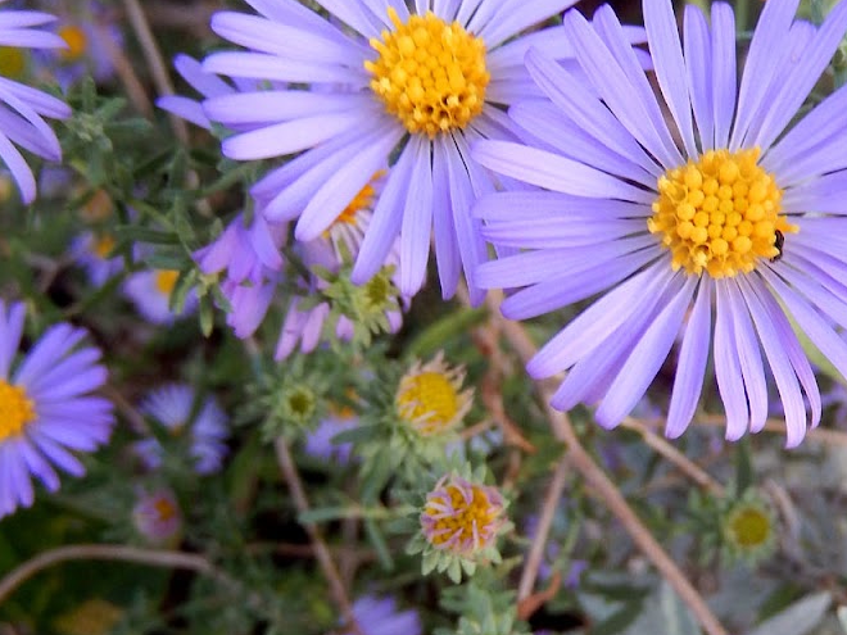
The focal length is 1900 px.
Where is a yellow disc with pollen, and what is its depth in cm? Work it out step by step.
Location: (720, 213)
Opposite edges: (650, 226), (780, 203)
Size in the image = √((780 − 650)² + (226 − 203)²) = 132 px
Real size ≈ 1.1 cm
Depth = focal length × real size ÷ size in the image = 1900 × 1.1 ÷ 132 = 15.8 cm
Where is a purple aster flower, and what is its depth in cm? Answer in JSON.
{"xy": [715, 213], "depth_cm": 15.3}
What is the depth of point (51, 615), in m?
0.209
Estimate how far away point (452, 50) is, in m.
0.155
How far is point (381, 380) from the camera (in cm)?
17.0
